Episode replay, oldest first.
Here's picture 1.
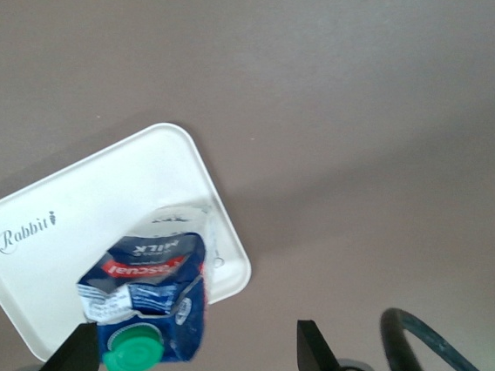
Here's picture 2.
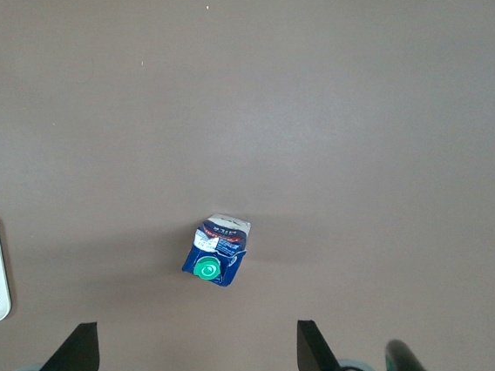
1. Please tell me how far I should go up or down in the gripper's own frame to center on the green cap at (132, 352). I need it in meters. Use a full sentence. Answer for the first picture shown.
Relative to where the jaws point in the wrist view, the green cap at (132, 352) is 0.010 m down.
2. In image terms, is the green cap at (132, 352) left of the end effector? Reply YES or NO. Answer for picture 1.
YES.
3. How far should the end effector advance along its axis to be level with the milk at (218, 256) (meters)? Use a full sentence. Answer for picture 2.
The fingertips would draw level with the milk at (218, 256) after a forward move of 0.303 m.
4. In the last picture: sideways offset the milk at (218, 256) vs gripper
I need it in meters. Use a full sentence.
Compared with the fingertips, the milk at (218, 256) sits off to the side by 0.011 m to the right.
